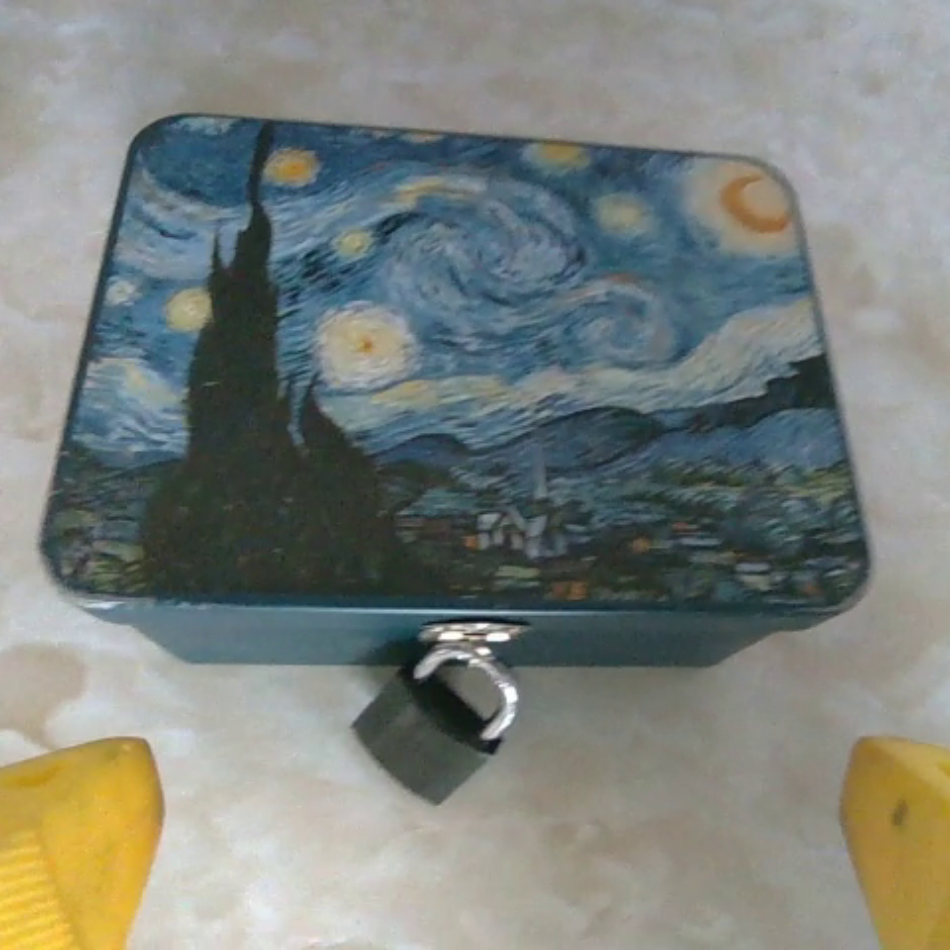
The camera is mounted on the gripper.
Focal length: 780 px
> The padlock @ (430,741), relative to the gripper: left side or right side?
Left
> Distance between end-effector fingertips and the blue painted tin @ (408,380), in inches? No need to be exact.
4 in
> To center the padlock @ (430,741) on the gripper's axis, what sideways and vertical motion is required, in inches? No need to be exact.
1 in to the left; 3 in down
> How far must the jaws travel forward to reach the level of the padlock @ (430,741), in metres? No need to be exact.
0.08 m
